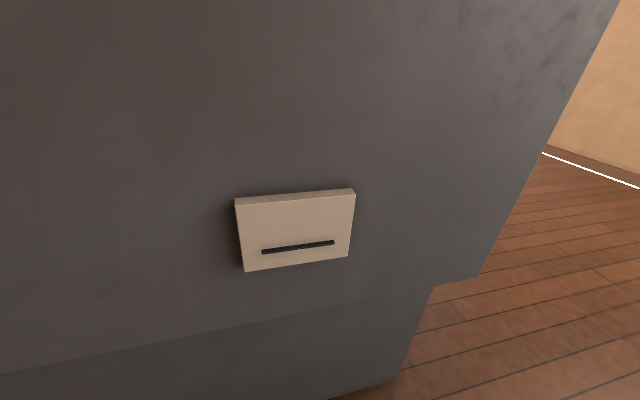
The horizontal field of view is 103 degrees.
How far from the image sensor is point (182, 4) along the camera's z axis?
0.253 metres

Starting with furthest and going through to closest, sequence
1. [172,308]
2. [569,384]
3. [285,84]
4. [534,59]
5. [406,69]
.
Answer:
[569,384] > [172,308] > [534,59] > [406,69] > [285,84]

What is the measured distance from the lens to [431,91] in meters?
0.368

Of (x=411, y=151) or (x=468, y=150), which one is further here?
(x=468, y=150)

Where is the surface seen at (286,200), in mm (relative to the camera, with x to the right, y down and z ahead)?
(-48, 1, 370)

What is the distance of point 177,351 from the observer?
0.685 metres

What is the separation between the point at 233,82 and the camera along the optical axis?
299mm

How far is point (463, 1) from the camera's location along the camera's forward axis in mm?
318

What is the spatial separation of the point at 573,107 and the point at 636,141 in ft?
2.840

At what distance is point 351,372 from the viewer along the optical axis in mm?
1014

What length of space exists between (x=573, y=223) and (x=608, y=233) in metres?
0.238

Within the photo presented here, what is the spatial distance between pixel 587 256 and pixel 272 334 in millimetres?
2503

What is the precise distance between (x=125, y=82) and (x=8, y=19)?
9.1cm

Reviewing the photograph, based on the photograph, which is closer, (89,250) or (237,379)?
(89,250)

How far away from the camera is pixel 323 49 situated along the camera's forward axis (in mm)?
305

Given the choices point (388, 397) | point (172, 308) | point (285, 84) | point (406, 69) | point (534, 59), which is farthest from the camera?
point (388, 397)

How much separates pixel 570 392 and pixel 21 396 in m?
1.968

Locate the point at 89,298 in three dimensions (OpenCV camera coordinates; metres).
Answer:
(-0.357, 0.153, 0.397)

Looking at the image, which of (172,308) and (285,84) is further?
(172,308)

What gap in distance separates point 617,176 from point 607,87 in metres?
1.163

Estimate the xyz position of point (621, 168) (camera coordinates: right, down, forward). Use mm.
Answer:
(3847, -402, 3266)

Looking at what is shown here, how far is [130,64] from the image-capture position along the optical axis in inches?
10.48

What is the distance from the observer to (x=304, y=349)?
841 millimetres
